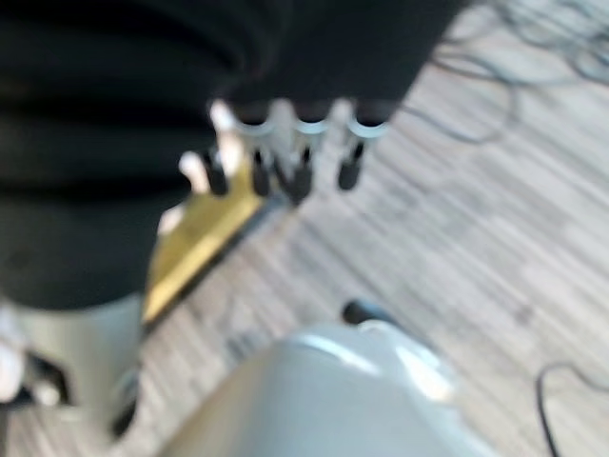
Checking: how far is the spot at (304, 304) from my camera right now in centimeters? Round it. Write numbers in words. sixty centimetres
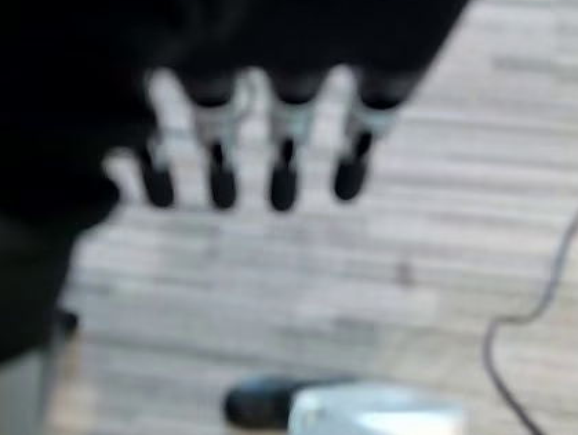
Checking: how far is the spot at (324, 428) from my camera right now in centimeters? Round it. Write numbers in words. twenty-three centimetres
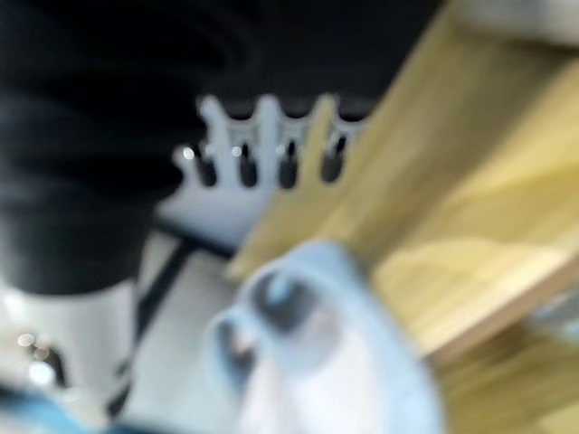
Checking: how far is the spot at (455, 221) from my camera right now in centimeters? Round it. Write numbers in words. sixteen centimetres
